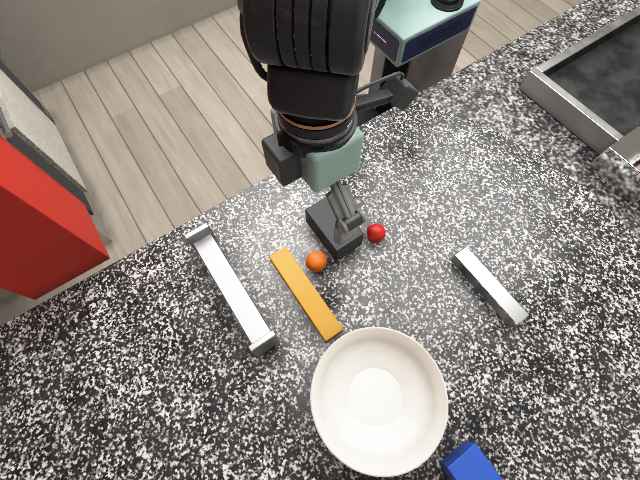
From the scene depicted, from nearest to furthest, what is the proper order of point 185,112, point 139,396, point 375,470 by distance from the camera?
point 375,470 → point 139,396 → point 185,112

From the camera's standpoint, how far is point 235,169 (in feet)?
6.07

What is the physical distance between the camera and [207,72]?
2.13 metres

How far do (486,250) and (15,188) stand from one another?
740 millimetres

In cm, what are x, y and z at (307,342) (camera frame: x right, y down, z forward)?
(-2.1, 17.2, 60.9)

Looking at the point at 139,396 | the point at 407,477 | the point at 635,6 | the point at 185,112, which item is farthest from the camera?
the point at 185,112

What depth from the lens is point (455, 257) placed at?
644 millimetres

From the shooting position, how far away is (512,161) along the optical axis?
2.469 ft

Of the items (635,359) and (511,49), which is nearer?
(635,359)

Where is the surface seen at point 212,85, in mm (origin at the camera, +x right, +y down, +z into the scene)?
(-618, -888, 2086)

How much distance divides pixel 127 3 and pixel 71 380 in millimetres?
2188

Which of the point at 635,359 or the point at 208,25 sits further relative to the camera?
the point at 208,25

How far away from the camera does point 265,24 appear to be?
201 mm

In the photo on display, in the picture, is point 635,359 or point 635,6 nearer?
point 635,359

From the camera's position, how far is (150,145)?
6.288 ft

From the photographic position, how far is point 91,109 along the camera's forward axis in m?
2.02

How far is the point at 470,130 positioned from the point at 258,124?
1.41m

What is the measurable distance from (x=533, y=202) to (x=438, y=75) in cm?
84.6

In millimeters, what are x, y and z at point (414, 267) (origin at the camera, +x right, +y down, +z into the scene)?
(172, 50, 661)

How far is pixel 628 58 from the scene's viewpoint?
33.37 inches

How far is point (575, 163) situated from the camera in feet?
2.46

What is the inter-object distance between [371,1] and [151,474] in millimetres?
644

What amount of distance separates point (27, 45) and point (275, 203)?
2079 millimetres
